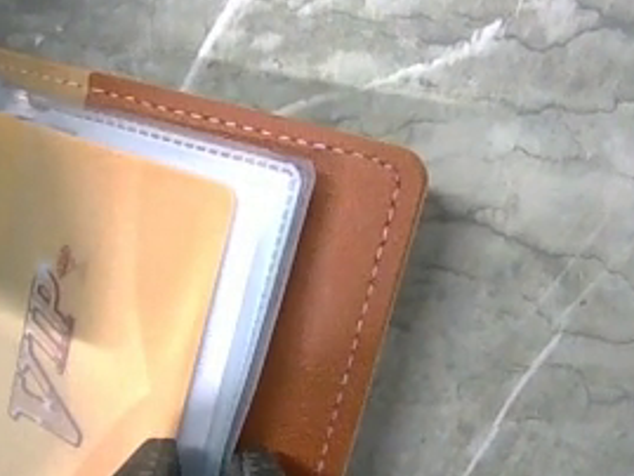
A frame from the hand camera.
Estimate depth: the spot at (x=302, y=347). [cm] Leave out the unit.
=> 15.3
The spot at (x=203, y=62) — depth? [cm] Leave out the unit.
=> 16.2
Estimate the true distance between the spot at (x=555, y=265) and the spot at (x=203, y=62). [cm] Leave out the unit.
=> 6.8
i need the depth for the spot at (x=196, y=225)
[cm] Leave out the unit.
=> 14.8
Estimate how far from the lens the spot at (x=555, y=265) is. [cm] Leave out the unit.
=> 15.4
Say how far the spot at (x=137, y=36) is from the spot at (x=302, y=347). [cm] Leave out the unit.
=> 6.1
